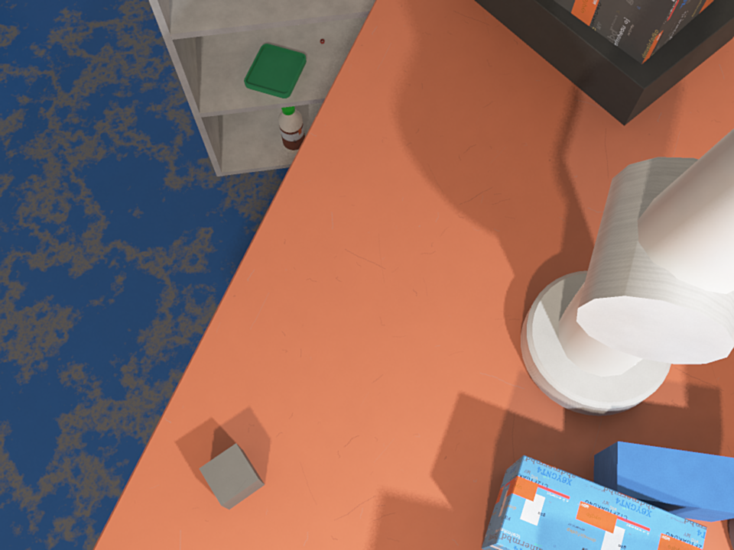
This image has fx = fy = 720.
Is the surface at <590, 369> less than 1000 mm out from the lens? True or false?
True
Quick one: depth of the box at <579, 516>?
Roughly 500 mm
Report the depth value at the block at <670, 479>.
Roughly 523 mm
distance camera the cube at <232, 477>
Roughly 554 mm
